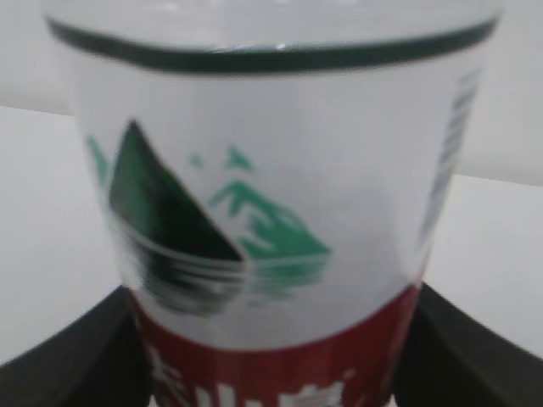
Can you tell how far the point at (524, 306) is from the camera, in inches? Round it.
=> 7
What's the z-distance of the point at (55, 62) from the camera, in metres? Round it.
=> 0.30
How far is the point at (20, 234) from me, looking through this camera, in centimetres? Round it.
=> 19
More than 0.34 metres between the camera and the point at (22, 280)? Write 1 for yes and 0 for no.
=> 0
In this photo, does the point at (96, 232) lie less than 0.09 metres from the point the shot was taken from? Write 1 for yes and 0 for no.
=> 0
